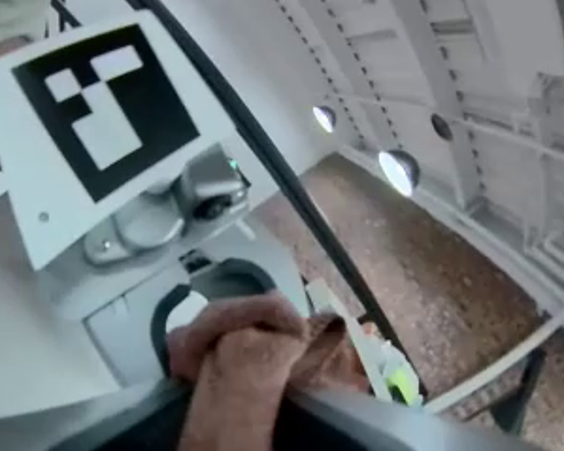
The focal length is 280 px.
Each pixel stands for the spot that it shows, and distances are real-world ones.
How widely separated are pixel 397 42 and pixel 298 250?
3421mm

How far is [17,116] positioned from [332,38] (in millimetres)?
5013

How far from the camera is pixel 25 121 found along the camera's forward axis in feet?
0.19

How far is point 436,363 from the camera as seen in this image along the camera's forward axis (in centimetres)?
258.6

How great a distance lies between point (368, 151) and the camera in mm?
5753

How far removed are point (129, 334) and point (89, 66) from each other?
9.9cm

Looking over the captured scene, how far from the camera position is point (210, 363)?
0.284 ft

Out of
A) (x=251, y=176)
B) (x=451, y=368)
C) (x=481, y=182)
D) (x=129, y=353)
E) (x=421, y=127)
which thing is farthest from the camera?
(x=251, y=176)

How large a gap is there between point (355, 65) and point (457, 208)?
2.65 metres

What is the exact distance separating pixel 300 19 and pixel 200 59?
196.56 inches

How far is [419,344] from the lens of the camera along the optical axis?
9.315ft

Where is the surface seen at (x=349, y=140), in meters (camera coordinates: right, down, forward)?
(1.497, -1.842, 6.159)

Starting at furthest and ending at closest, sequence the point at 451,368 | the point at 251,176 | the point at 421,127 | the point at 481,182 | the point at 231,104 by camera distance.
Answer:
the point at 251,176 → the point at 421,127 → the point at 481,182 → the point at 451,368 → the point at 231,104

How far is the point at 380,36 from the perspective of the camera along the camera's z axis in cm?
332.5

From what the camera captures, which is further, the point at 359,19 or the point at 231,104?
the point at 359,19

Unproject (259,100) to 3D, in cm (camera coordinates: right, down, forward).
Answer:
(-39.6, -246.8, 542.6)

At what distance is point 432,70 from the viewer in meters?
2.68

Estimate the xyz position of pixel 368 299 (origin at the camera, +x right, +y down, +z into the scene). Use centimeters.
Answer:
(45.9, 37.6, 145.5)

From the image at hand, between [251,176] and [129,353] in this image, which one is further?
[251,176]

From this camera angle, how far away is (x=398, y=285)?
3.54 metres

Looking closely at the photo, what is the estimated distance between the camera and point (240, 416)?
0.250ft

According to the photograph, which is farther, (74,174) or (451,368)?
(451,368)

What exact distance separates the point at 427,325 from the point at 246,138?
2986 mm
